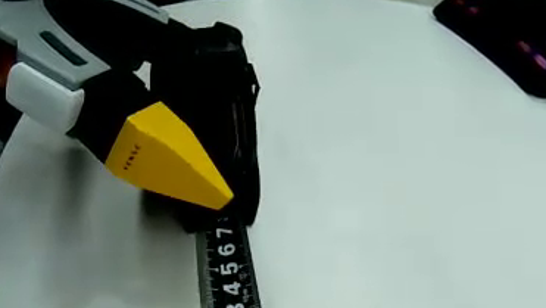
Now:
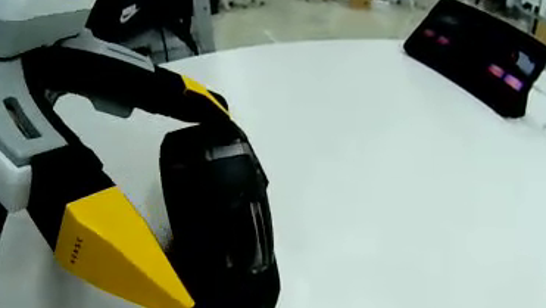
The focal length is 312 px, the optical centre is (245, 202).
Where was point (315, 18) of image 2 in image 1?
out of view
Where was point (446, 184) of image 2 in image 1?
[457, 141]
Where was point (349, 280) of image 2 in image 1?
[337, 215]
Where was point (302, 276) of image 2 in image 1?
[287, 203]
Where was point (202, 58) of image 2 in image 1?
out of view
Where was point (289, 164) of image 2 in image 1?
[293, 97]
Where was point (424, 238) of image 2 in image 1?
[426, 186]
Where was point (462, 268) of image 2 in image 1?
[463, 226]
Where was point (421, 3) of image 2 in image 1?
out of view
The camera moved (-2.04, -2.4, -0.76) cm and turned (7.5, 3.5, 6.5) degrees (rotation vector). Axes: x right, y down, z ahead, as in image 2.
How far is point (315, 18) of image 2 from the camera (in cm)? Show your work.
Match in image 1: out of view, so can't triangulate
Depth ≈ 272.5 cm
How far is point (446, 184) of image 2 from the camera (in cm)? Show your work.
Match in image 1: (457, 141)
Lens distortion: too large to triangulate
Depth ≈ 22.1 cm
